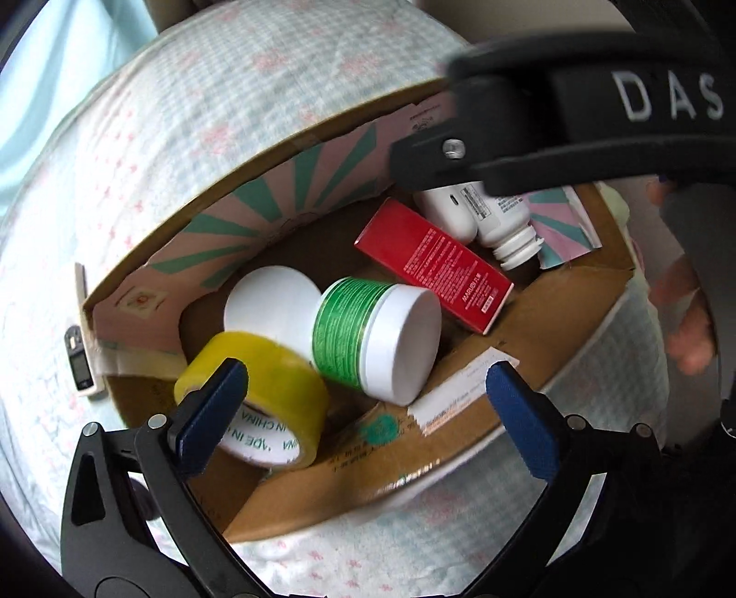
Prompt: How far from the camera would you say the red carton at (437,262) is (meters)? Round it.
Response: 0.18 meters

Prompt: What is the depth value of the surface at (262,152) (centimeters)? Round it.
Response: 12 centimeters

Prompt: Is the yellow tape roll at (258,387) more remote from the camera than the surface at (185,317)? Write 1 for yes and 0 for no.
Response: 0

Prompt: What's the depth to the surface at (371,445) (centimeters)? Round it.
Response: 14 centimeters

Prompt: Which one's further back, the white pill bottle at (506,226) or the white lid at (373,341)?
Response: The white pill bottle

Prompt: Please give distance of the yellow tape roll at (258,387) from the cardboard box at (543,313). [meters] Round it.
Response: 0.17 meters

